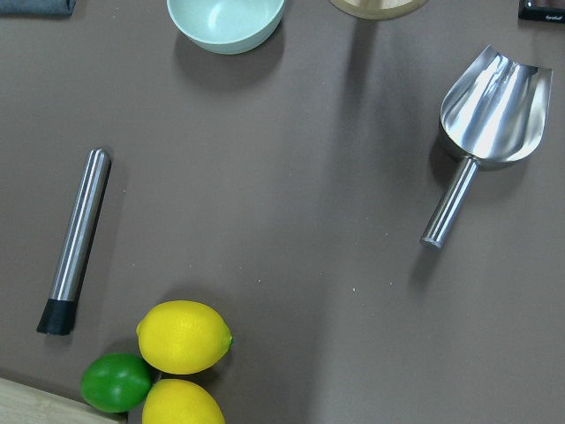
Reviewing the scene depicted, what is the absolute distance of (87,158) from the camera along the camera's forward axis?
1.517 ft

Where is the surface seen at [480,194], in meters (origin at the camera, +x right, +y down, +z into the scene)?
(0.201, -0.016, 0.416)

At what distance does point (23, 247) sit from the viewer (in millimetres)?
470

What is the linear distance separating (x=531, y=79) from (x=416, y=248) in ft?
0.694

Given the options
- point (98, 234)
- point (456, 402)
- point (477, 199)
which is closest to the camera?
point (456, 402)

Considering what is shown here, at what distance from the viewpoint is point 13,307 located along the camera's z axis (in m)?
0.455

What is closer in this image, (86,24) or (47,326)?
(47,326)

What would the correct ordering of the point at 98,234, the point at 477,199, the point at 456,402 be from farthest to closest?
the point at 98,234, the point at 477,199, the point at 456,402

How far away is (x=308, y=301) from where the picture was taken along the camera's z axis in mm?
416

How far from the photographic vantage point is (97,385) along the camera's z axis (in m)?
0.377

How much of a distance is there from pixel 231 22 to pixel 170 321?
35.1 cm

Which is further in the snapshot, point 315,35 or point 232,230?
point 315,35

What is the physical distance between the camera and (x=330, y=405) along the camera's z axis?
1.288 ft

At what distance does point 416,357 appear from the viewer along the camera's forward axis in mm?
392

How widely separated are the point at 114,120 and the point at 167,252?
17.6 centimetres

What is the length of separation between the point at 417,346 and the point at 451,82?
0.282m

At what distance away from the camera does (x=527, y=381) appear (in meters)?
0.376

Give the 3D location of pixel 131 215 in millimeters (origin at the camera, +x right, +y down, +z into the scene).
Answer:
(-172, 5, 461)

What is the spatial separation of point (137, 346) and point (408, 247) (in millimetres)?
300

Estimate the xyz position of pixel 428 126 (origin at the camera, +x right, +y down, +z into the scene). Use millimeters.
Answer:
(156, -90, 439)

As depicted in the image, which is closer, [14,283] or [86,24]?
[14,283]

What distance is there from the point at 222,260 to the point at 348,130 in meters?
0.197

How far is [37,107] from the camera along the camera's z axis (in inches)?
20.00
